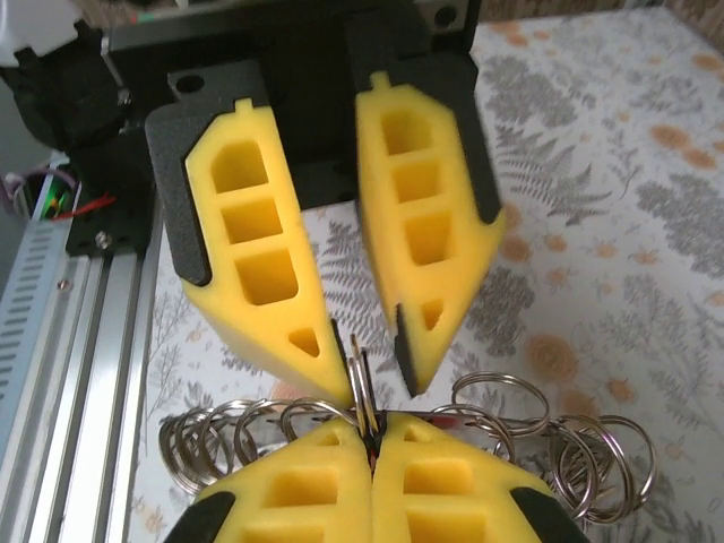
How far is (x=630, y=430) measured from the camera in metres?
0.31

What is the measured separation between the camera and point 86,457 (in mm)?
304

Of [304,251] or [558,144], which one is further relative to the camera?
[558,144]

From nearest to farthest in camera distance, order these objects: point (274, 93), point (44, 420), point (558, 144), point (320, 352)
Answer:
1. point (320, 352)
2. point (274, 93)
3. point (44, 420)
4. point (558, 144)

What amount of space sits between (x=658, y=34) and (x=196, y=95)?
2.439 ft

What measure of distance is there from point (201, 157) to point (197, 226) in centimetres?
1.5

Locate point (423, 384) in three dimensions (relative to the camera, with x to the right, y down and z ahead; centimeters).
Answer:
(1.2, 2.2, 8.8)

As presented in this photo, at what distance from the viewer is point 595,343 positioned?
0.35m

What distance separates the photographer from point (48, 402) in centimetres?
32.6

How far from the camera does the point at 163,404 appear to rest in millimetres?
324

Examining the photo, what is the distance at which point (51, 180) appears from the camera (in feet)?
1.52

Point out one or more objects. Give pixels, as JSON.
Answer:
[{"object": "keyring", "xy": [600, 458]}]

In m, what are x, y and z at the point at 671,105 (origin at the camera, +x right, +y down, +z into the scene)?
(0.364, -0.197, 0.519)

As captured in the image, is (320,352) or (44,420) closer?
(320,352)

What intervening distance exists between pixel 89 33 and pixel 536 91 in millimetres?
470

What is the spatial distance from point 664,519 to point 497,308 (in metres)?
0.17

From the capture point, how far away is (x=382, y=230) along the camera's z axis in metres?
0.09

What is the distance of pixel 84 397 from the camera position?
1.080 feet
